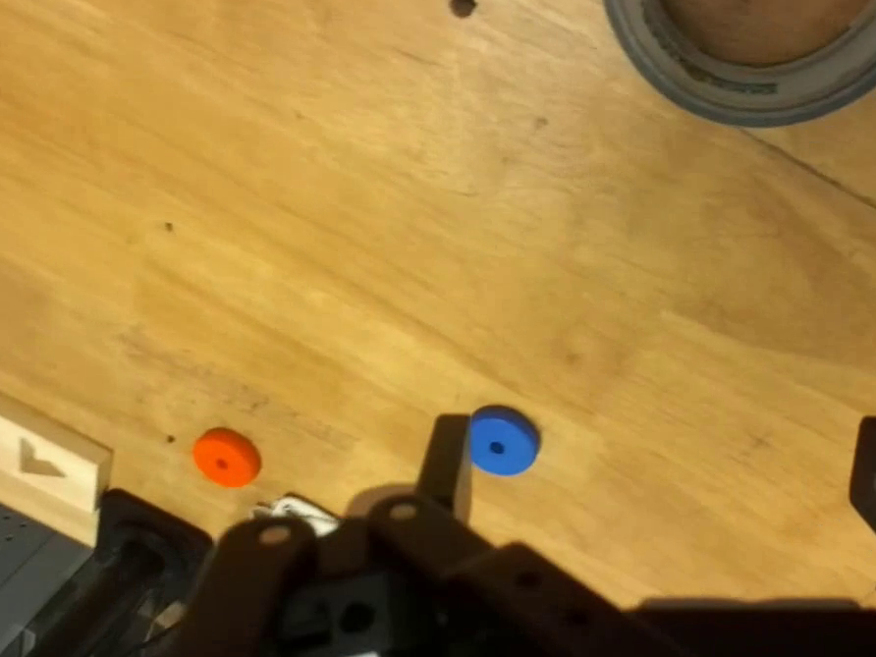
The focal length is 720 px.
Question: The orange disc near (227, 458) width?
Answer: ~40 mm

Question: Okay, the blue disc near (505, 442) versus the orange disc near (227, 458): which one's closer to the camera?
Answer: the blue disc

